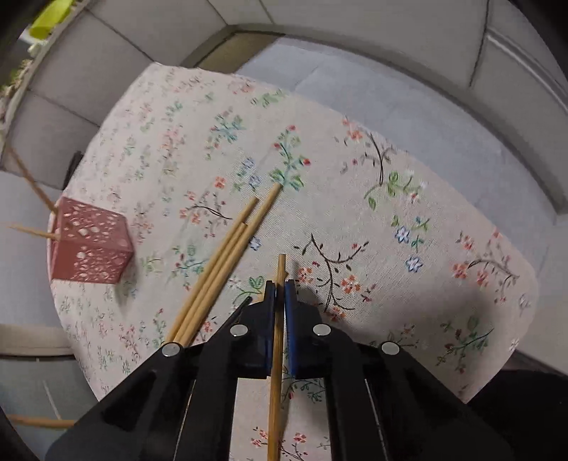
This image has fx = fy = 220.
Measure the grey floor @ (408, 106) to the spot at (204, 261), straight line. (Unit: centimeters) Reply in plain English. They're about 58.3 cm apart.
Pick the nearer of the spot at (366, 360) and the grey floor @ (408, 106). Reply in plain English. The spot at (366, 360) is the nearer one.
Can you tell me whether the spot at (253, 370) or the spot at (268, 392) is closer to the camera? Reply in plain English. That's the spot at (253, 370).
How far away from the viewer does the spot at (164, 80) sit (centimeters)? Reply in plain English. That's 27.7 cm.
How far are the spot at (164, 80) and the spot at (253, 370) from each other (centimeters)? Reply in plain English. Roughly 43.4 cm in a straight line.
